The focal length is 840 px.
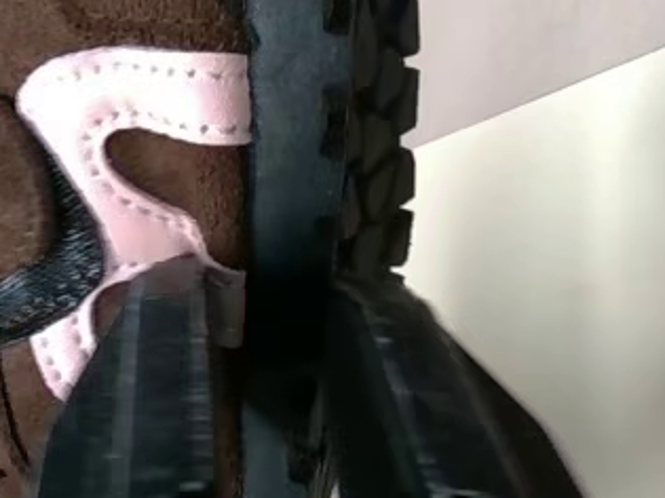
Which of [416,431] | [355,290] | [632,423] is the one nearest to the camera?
[416,431]

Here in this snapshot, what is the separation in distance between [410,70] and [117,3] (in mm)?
43

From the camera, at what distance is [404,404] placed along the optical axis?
0.253ft

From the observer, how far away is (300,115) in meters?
0.105

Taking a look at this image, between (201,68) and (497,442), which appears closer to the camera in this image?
(497,442)

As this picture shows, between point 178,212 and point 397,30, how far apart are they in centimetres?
3.9

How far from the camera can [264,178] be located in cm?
10.6

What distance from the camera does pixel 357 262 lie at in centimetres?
11.6

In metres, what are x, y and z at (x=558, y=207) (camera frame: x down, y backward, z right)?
(-0.013, -0.270, 0.069)

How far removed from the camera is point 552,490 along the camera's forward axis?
0.246 feet

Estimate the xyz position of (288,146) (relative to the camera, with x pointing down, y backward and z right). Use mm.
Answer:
(-13, -105, -6)

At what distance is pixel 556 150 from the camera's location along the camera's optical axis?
277 mm

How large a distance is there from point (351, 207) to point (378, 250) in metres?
0.013

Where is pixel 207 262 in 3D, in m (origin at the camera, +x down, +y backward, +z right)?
(0.002, -0.108, -0.016)

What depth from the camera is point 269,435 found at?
112 mm

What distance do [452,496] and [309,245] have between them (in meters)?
0.043

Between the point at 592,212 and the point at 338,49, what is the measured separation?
0.177m

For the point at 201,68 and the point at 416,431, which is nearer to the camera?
the point at 416,431

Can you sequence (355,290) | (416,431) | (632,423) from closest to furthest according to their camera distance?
(416,431), (355,290), (632,423)

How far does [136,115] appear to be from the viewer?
108 mm

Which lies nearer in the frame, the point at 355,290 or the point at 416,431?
the point at 416,431

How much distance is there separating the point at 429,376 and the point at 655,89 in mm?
203

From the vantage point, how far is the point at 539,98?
28.8 centimetres
